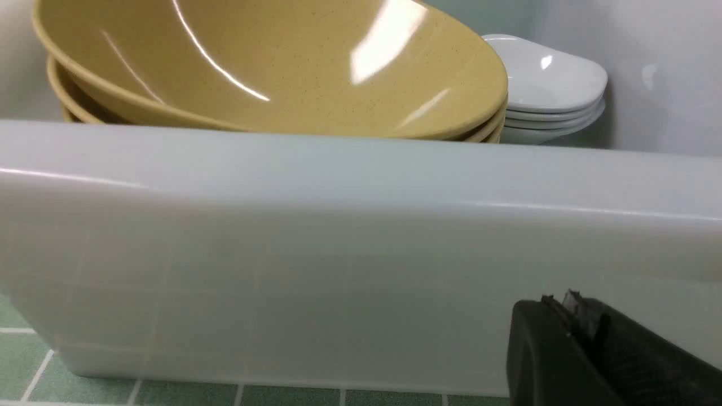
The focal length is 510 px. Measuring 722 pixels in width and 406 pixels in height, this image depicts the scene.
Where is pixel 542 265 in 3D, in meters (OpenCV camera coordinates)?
(0.048, 0.015, 0.137)

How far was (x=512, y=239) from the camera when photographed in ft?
0.423

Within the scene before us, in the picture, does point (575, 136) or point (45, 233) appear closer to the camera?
point (45, 233)

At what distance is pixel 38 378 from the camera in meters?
0.234

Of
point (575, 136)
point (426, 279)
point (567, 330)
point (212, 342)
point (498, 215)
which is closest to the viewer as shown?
point (567, 330)

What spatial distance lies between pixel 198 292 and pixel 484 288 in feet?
0.293

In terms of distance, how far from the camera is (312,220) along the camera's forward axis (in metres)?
0.127

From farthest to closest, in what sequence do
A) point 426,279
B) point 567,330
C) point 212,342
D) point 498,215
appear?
point 212,342 > point 426,279 > point 498,215 > point 567,330

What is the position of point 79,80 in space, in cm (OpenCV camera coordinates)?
(-10.3, -4.7, 18.6)

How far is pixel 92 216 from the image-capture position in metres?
0.133

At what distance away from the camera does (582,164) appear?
139mm

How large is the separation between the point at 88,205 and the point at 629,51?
0.405 m

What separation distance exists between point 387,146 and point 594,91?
30.9 cm

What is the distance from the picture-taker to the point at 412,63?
31.7 centimetres

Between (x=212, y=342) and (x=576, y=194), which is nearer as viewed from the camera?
(x=576, y=194)

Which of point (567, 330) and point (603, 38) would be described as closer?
point (567, 330)

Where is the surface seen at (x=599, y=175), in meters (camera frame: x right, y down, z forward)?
(0.063, -0.009, 0.136)

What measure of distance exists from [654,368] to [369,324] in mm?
101

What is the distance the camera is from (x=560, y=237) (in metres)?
0.128

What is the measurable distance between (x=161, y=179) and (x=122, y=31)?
0.173 m

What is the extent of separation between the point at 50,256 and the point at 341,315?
9.0 cm

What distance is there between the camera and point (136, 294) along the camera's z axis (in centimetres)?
16.6

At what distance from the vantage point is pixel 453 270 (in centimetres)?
14.4
